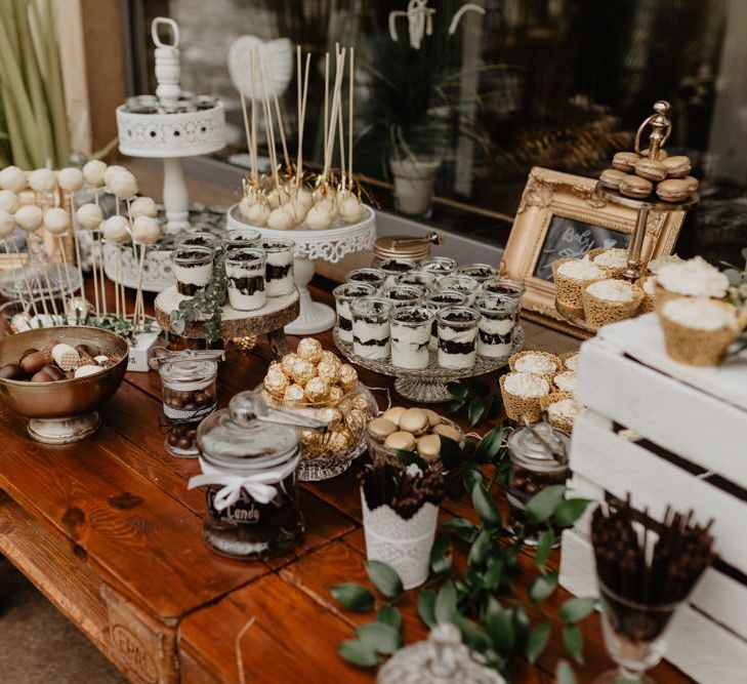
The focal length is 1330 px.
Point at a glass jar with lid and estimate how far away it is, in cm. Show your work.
Pixel: (252, 478)
Edge pixels: (250, 558), (254, 392)
Span in the image = √((254 - 250)² + (558 - 392)²) = 166 px
Physical span ≈ 20.7 cm
Distance = focal length · physical span / span in the image = 1330 · 20.7 / 166 = 165.8 cm
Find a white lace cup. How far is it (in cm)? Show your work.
Pixel: (401, 540)
Edge pixels: (361, 491), (428, 570)
Span in the image = √((428 - 361)² + (570 - 491)²) = 104 px
Physical span ≈ 12.5 cm
Distance = focal length · physical span / span in the image = 1330 · 12.5 / 104 = 159.9 cm
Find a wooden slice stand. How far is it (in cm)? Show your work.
Pixel: (237, 319)
Edge pixels: (156, 313), (293, 320)
Span in the image = √((293 - 156)² + (320 - 313)²) = 137 px
Physical span ≈ 21.0 cm
Distance = focal length · physical span / span in the image = 1330 · 21.0 / 137 = 203.9 cm
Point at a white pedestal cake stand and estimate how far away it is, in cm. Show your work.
Pixel: (305, 257)
Edge pixels: (310, 334), (316, 231)
Span in the image = √((316 - 310)² + (334 - 231)²) = 103 px
Physical span ≈ 17.6 cm
Distance = focal length · physical span / span in the image = 1330 · 17.6 / 103 = 227.3 cm
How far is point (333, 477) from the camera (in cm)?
185.8
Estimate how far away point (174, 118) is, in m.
2.406
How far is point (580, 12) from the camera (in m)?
2.365
